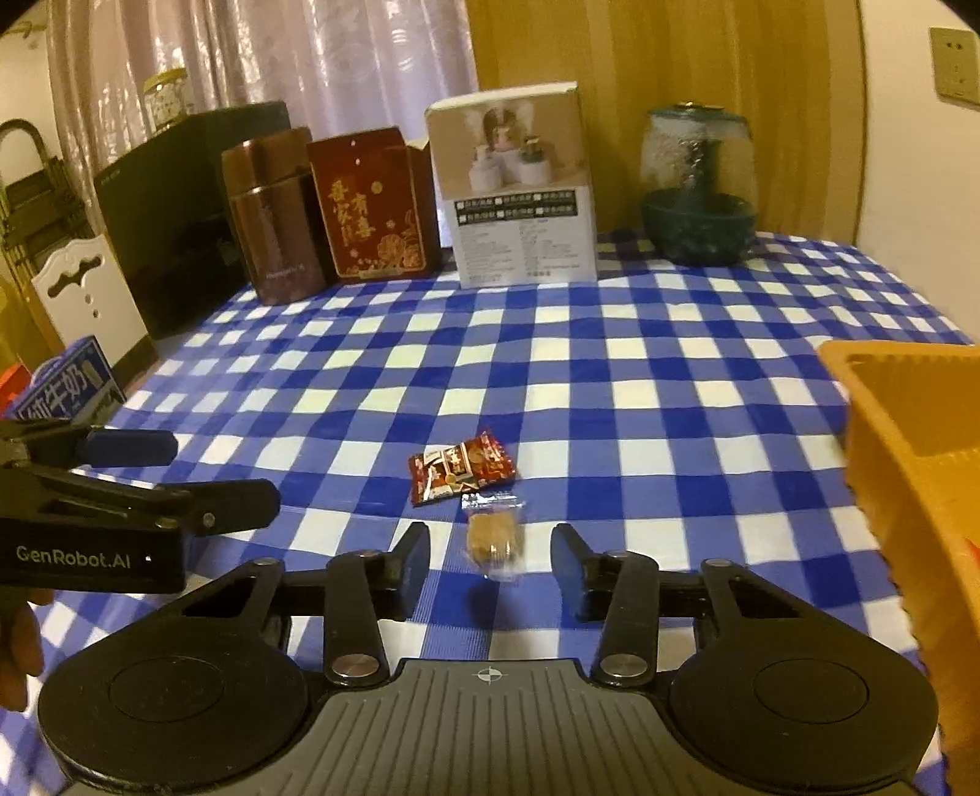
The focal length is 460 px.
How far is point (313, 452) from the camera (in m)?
0.27
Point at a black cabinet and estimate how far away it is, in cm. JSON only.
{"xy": [177, 227], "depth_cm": 59.7}
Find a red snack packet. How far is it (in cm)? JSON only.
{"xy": [460, 467], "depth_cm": 23.6}
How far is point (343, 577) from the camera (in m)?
0.08
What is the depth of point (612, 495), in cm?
21.5
